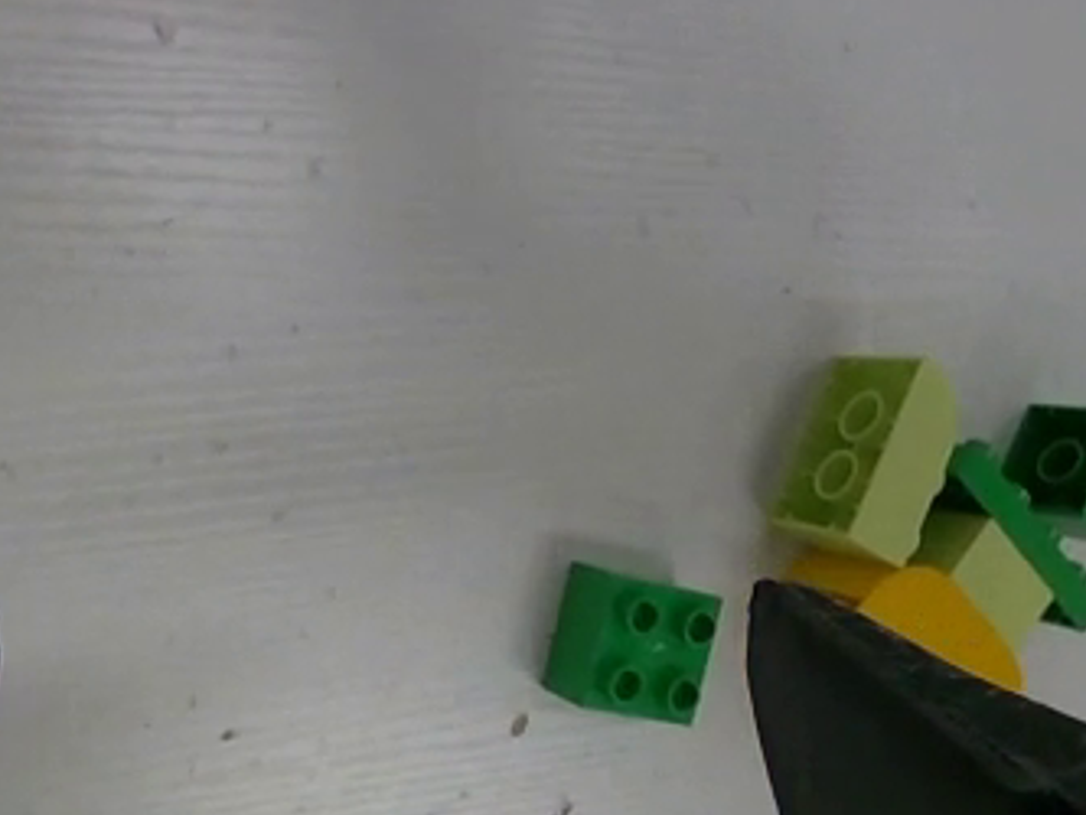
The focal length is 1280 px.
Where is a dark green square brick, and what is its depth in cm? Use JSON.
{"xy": [631, 653], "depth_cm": 29.0}
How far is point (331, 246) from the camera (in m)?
0.274
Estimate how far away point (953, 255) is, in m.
0.339
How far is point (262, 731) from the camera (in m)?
0.279
